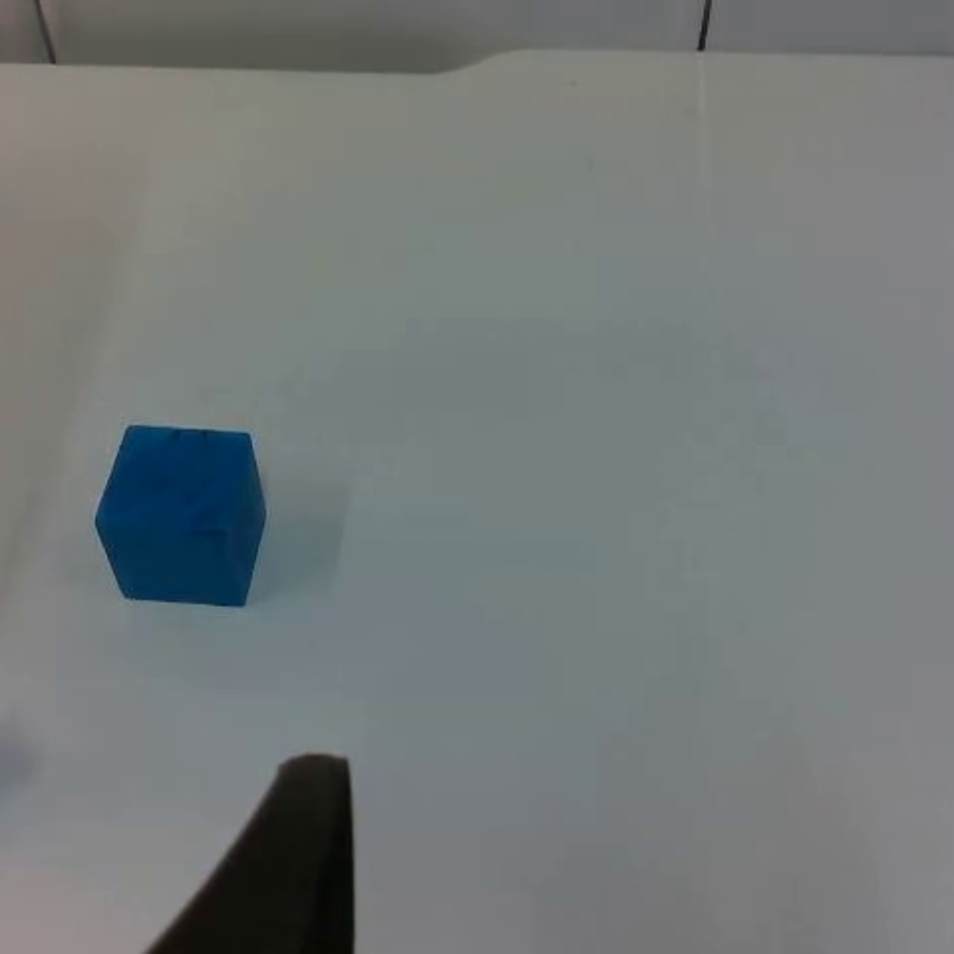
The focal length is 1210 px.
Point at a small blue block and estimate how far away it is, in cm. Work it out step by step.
Location: (181, 501)
Endpoints: (175, 600), (186, 429)
Apparent size = √((186 - 175)² + (600 - 429)²) = 171 px
True size ≈ 6.6 cm
Distance = focal length × true size / apparent size = 1210 × 6.6 / 171 = 46.7 cm
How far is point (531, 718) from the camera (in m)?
0.435
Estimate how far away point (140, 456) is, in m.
0.456
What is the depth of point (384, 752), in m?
0.428
